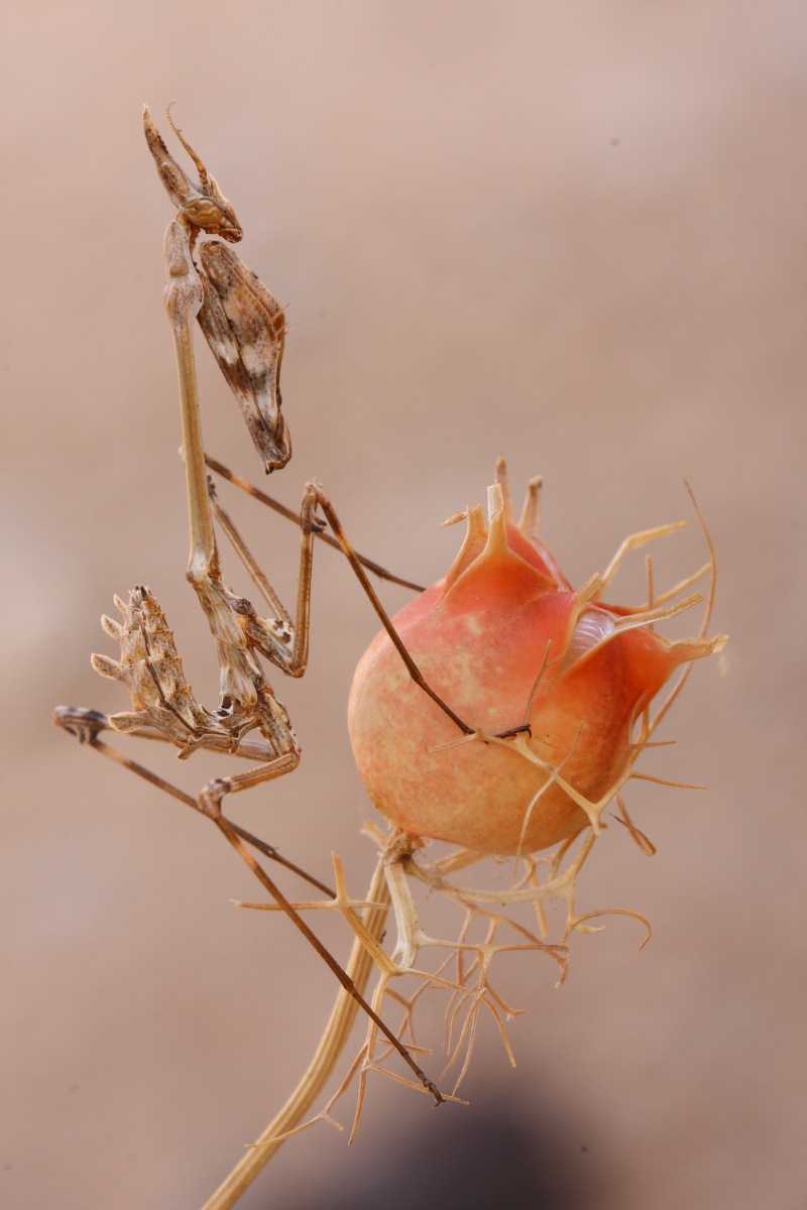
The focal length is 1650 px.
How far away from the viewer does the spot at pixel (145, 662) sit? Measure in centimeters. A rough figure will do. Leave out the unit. 12
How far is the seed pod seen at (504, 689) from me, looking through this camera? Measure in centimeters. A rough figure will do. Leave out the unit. 11
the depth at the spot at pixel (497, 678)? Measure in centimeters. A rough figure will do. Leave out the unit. 11
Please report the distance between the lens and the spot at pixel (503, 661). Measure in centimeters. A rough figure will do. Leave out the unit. 11
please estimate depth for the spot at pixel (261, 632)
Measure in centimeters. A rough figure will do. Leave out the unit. 12
